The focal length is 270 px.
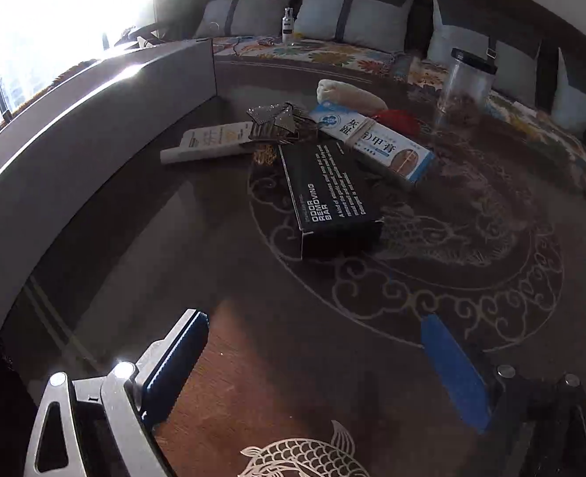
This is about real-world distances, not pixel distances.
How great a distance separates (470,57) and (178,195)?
47.5 centimetres

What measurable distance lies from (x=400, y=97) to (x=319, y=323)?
46.4 cm

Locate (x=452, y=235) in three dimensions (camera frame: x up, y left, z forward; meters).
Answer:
(0.002, -0.147, 0.220)

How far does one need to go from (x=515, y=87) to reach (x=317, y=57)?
2.953 ft

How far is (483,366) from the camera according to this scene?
0.060 m

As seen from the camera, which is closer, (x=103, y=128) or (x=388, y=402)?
(x=388, y=402)

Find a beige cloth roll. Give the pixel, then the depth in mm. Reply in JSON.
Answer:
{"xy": [349, 96], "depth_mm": 308}

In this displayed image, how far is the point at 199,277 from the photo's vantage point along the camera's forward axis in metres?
0.196

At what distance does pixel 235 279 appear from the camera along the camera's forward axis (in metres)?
0.196

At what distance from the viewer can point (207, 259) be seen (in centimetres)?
20.6

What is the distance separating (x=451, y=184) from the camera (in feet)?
0.881

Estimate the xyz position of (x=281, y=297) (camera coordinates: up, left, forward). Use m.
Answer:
(-0.041, 0.008, 0.186)

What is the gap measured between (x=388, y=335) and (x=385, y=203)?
5.08 inches

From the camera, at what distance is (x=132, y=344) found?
0.161 metres

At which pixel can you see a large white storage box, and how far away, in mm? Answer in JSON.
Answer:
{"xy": [87, 145], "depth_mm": 220}

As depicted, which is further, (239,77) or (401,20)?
(401,20)

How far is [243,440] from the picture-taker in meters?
0.122

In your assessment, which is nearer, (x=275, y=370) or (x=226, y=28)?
(x=275, y=370)

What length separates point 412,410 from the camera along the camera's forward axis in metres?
0.130
